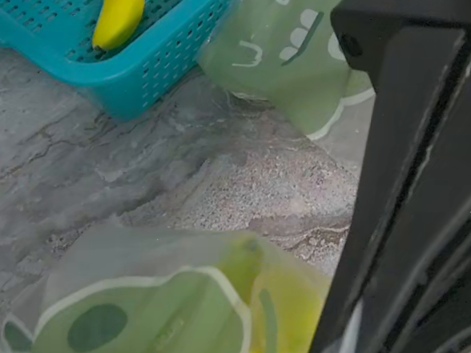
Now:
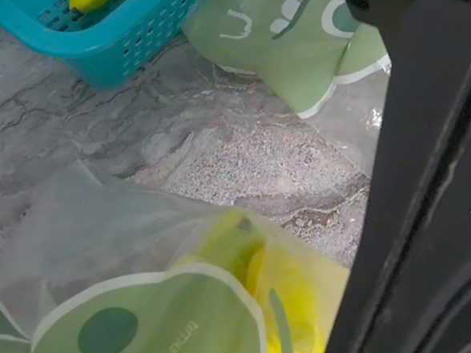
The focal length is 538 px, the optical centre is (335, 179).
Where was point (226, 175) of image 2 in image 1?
[240, 198]
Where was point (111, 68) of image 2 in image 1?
[131, 99]
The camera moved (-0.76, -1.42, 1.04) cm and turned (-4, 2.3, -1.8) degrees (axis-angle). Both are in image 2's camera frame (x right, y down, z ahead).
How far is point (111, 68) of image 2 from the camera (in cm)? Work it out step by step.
Match in image 1: (131, 99)
Lens distortion: small, but non-square pixels can throw off triangulation
Depth ≈ 34.6 cm
